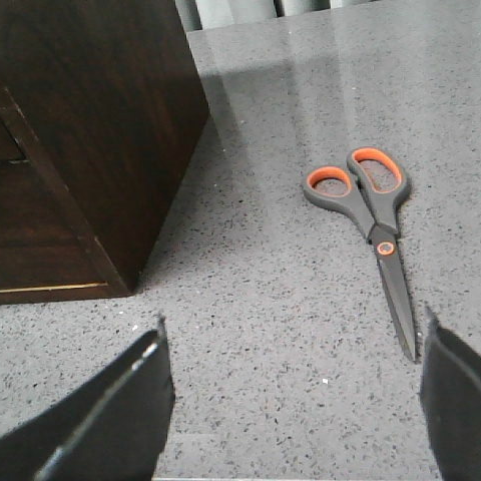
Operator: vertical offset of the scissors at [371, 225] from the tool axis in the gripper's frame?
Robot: down 4.6 centimetres
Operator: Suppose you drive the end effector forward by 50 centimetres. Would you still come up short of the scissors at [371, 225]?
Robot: no
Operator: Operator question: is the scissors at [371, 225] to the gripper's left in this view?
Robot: no
